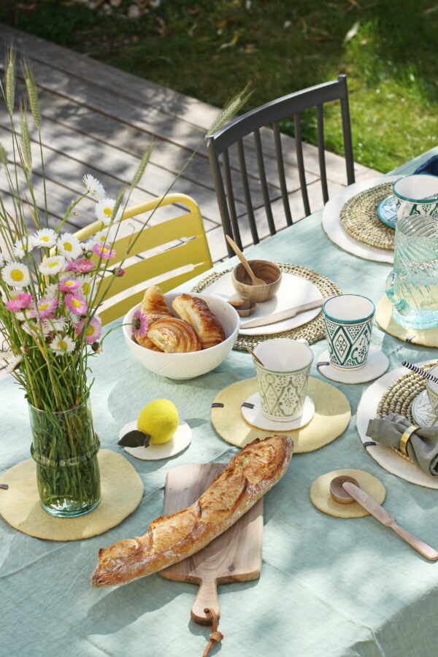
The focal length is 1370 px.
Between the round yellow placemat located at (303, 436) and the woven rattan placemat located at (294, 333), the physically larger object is the woven rattan placemat.
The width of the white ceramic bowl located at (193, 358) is 0.5 feet.
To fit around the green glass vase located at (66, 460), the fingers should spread 0.3 feet.
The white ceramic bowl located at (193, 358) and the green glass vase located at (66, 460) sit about 1.1 feet from each other.
